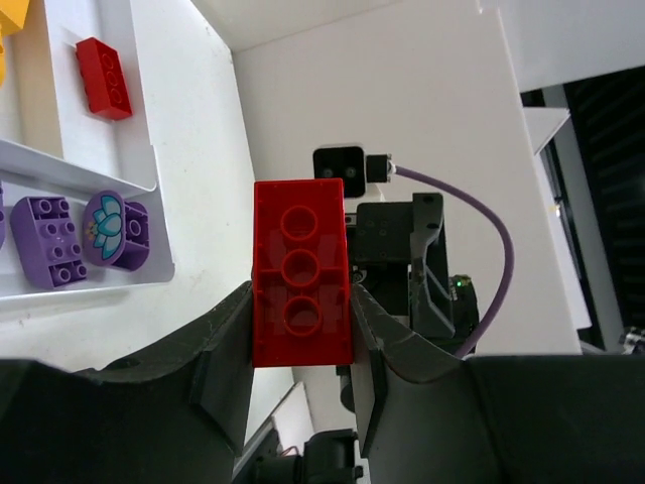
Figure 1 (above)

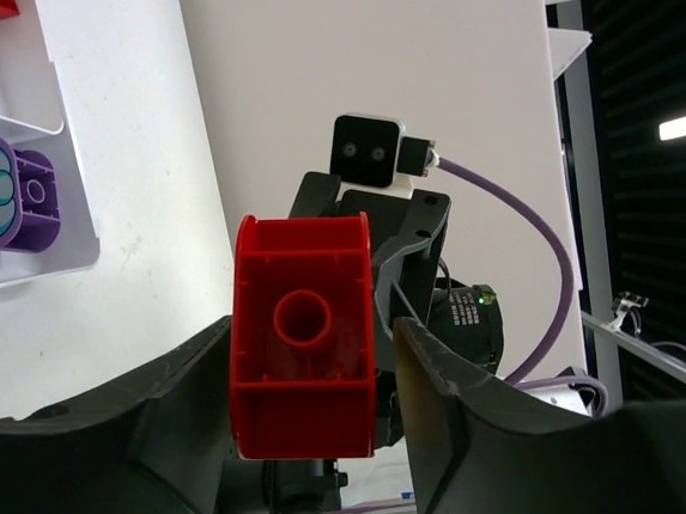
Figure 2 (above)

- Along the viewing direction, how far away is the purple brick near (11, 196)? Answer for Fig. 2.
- Approximately 24.7 cm.
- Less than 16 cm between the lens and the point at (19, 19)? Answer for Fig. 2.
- no
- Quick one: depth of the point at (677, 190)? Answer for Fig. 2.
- Estimated at 325.2 cm.
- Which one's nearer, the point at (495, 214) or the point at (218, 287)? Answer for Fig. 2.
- Looks like the point at (218, 287).
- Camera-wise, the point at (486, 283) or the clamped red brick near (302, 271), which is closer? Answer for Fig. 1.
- It looks like the clamped red brick near (302, 271) is nearer.
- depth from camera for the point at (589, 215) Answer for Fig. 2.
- Close to 389.7 cm.
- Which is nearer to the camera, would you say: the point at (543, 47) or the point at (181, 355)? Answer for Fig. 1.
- The point at (181, 355) is closer to the camera.
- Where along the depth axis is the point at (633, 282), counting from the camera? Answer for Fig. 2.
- The point at (633, 282) sits about 388.4 cm away.
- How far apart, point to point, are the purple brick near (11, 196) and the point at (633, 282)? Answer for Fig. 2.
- roughly 448.6 cm
